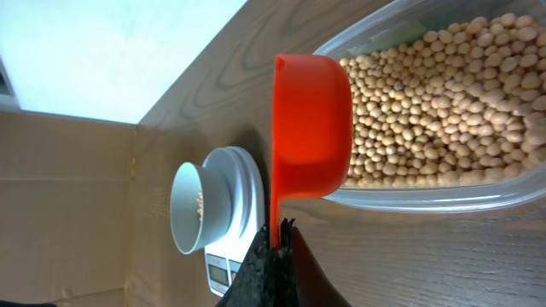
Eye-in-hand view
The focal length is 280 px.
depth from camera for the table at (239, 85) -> 0.452 m
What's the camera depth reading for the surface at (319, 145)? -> 0.094 m
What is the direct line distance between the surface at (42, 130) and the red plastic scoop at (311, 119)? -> 1.150 m
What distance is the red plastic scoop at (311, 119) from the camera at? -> 0.094 m
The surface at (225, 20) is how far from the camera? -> 0.499 m
